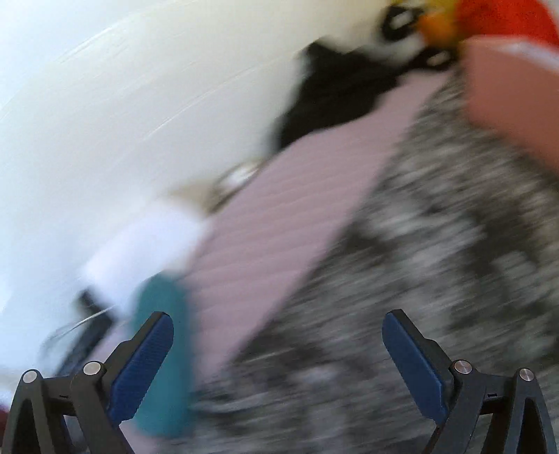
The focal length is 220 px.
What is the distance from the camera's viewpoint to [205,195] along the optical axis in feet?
1.200

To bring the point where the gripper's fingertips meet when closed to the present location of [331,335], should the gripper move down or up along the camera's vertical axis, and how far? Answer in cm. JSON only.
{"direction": "down", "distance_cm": 3.8}

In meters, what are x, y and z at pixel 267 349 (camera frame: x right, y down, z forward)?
(-0.007, 0.088, 0.159)

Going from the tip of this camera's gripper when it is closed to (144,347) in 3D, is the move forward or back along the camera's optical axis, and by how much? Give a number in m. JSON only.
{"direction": "back", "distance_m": 0.056}

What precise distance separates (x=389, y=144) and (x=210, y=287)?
0.298m

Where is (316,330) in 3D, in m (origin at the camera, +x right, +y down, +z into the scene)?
(0.030, 0.071, 0.157)

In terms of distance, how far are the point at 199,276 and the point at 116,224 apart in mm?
170

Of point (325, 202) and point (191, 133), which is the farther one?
point (191, 133)

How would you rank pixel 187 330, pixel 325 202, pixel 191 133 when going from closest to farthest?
1. pixel 187 330
2. pixel 325 202
3. pixel 191 133

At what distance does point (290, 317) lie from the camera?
0.172 m

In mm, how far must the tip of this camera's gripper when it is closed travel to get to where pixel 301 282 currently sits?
64

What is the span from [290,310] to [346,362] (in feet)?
0.204

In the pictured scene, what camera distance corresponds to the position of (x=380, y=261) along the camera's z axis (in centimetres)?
17.7

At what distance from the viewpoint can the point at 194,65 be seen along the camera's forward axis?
28.0cm

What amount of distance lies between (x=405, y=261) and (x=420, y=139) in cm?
21.8

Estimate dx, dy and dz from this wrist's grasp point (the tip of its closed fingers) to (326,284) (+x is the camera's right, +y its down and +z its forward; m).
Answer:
(0.041, 0.006, 0.050)

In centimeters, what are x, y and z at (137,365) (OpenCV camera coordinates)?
(-5.4, 5.1, 6.6)

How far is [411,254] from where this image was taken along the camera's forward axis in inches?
6.69

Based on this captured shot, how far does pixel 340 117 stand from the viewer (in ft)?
1.207

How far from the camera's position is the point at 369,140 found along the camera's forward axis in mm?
305

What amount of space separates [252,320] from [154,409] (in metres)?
0.116

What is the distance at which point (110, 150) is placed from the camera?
0.804 ft

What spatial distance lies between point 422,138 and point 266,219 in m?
0.261

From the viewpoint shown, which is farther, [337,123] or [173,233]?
[337,123]

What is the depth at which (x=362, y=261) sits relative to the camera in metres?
0.183

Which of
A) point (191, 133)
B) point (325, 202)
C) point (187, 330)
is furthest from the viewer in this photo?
point (191, 133)
